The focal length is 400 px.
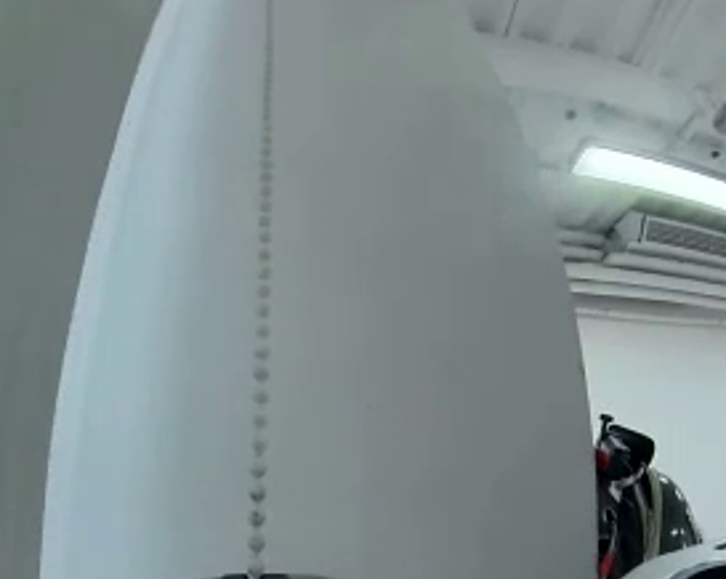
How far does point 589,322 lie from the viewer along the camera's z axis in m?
2.868

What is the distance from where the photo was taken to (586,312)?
9.335ft

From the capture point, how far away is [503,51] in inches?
61.69

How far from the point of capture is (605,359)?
9.009ft

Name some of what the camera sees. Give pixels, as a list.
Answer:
- lowered roller blind [410, 288]
- bead chain [261, 232]

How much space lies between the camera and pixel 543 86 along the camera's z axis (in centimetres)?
161.5

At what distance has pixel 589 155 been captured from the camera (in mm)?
1740

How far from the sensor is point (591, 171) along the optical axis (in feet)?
5.974

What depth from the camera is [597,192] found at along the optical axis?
235.8 cm
